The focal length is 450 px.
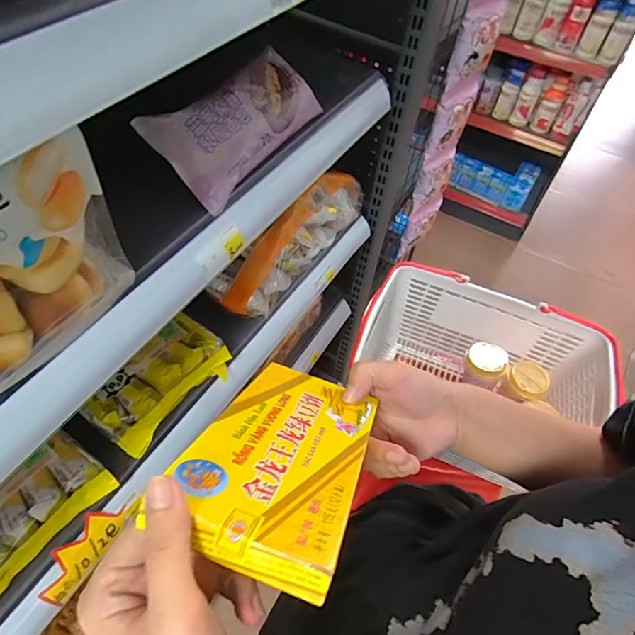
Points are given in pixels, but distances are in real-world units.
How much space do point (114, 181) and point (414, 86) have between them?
47.5cm

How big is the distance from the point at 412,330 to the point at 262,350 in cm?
44.6

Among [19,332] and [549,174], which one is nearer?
[19,332]

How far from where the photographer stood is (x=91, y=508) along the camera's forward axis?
50.1 centimetres

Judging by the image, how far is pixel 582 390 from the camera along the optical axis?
0.863 m

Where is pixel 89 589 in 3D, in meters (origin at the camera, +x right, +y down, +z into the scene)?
(-0.096, 0.114, 0.191)

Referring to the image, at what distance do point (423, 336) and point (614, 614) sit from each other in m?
0.829

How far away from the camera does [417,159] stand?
89.9 cm

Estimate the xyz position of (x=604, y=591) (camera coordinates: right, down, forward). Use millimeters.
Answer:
(126, 120, 198)

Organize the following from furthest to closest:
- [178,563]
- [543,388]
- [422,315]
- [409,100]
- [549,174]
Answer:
1. [549,174]
2. [422,315]
3. [543,388]
4. [409,100]
5. [178,563]

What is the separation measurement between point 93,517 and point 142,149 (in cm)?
39.7

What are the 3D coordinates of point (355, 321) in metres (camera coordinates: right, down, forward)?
(0.093, 0.010, 1.118)

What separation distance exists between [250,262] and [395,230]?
0.660m

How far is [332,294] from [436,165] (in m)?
0.346

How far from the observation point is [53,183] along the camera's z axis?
27.1 centimetres

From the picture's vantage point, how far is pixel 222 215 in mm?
444

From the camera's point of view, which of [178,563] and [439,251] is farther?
[439,251]

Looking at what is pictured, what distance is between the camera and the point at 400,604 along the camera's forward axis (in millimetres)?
304

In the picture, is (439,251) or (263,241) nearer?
(263,241)

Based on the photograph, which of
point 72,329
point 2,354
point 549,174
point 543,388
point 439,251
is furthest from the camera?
point 439,251

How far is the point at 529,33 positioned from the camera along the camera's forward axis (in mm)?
1418

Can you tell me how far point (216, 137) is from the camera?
0.433 m

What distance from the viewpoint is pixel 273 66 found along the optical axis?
488mm
